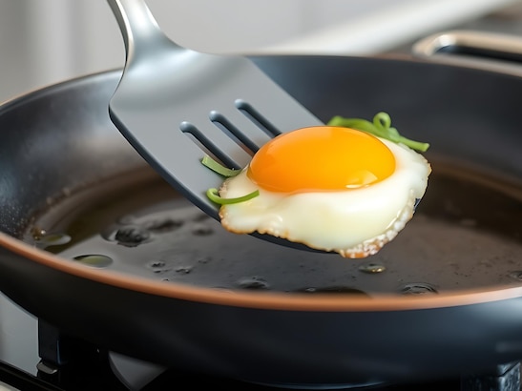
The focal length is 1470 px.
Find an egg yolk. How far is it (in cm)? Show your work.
Location: (322, 160)
Endpoints: (249, 166), (392, 156)
Size in the image = sqrt((392 - 249)^2 + (166 - 156)^2) = 143 px
Real size ≈ 5.2 cm
Distance = focal length * real size / size in the image = 1470 * 5.2 / 143 = 53.5 cm
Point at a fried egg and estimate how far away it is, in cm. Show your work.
Location: (328, 189)
Endpoints: (219, 195), (426, 183)
Size in the image = sqrt((426 - 219)^2 + (195 - 183)^2) = 207 px
Real size ≈ 7.5 cm
Distance = focal length * real size / size in the image = 1470 * 7.5 / 207 = 53.3 cm
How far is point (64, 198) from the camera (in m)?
0.553
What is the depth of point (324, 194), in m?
0.533
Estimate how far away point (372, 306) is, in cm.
43.6
